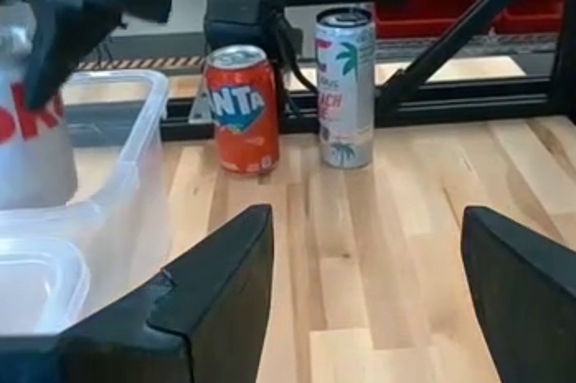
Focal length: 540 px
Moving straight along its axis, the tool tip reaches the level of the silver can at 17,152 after 8.2 inches.
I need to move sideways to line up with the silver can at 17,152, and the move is 7.8 inches left.
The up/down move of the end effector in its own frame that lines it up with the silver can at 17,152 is 2.7 inches down.
